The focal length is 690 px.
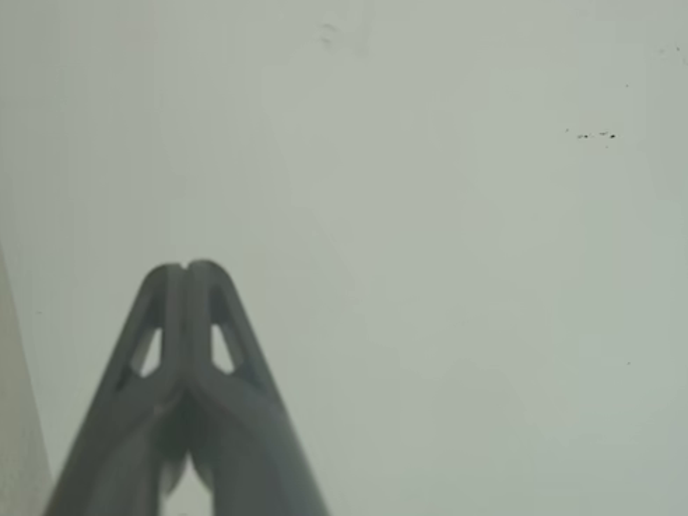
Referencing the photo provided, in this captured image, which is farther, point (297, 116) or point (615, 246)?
point (615, 246)

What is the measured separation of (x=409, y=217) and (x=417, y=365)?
0.196 metres

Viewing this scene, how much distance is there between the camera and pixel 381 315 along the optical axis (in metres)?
0.749

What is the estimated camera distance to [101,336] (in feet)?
2.351

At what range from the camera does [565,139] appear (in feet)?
2.144

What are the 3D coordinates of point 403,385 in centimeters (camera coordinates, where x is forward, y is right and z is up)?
(81.1, 6.4, -14.4)

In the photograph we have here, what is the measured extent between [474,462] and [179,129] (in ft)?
1.857

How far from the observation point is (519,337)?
78.5cm

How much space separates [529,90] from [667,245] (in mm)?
234

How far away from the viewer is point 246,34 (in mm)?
553

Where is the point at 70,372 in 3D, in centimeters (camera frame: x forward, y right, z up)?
(75.0, -31.2, -13.2)

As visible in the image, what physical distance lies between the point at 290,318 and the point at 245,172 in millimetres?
183

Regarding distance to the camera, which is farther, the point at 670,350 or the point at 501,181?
the point at 670,350

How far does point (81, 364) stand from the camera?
741 millimetres

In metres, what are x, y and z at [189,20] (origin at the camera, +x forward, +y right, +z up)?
(0.539, -0.125, 0.194)

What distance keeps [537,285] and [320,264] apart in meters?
0.223

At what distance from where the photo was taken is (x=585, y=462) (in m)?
0.913

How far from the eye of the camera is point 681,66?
2.054ft

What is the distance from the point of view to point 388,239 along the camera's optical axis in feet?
2.279

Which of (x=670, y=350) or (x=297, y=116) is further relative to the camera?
(x=670, y=350)

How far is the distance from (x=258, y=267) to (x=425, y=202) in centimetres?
17.6
